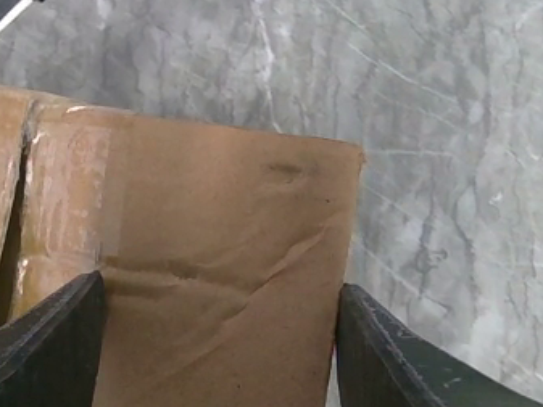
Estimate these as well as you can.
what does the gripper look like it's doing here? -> Handling a piece of cardboard
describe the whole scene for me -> A creased brown cardboard flap or box with shiny clear tape on its left side sits between two dark gripper fingers. Behind it is a grey surface with a marbled, streaky pattern. A small part of a black and white object shows in the top left corner.
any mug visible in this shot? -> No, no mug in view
closer one? the point at (58, 406) / the grey veined table at (505, 69) -> The point at (58, 406).
